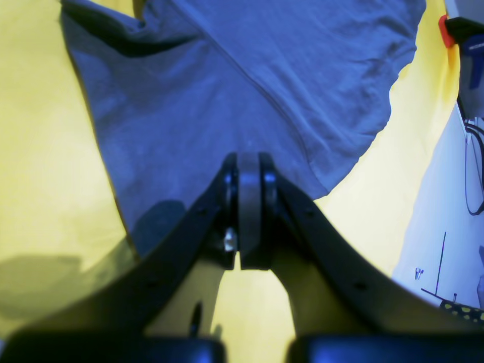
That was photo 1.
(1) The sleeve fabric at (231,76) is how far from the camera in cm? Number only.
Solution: 22.2
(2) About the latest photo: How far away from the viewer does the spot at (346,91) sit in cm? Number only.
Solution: 31.4
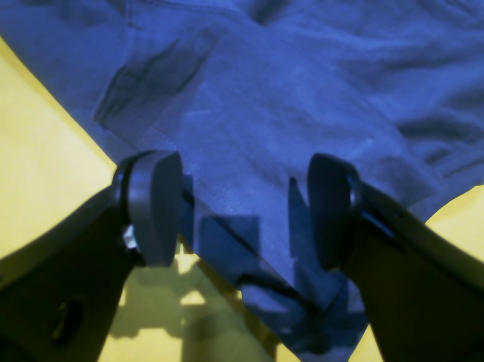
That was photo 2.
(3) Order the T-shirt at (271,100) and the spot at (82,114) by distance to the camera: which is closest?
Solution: spot at (82,114)
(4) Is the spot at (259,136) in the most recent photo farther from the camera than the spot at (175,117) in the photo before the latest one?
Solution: No
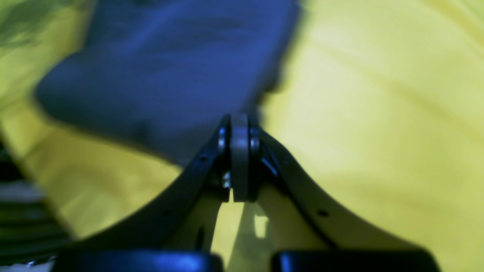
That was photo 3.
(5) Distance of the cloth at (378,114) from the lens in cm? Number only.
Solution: 20.2
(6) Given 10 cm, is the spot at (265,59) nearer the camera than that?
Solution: No
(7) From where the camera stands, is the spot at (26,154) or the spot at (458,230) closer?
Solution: spot at (458,230)
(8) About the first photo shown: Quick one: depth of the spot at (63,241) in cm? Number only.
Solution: 15.5
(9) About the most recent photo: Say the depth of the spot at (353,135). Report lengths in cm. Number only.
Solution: 20.0
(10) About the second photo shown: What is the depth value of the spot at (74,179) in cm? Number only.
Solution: 16.0
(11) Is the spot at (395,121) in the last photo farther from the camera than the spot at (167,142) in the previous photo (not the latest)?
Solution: Yes
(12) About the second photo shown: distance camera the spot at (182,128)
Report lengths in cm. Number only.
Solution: 13.9
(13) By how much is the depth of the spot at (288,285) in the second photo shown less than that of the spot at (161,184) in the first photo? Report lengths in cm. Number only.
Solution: 3.6
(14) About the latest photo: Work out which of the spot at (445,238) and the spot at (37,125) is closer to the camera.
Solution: spot at (445,238)
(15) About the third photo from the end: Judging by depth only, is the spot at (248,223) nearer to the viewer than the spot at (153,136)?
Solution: Yes
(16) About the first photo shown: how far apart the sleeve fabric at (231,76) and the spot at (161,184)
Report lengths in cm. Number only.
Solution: 10.3
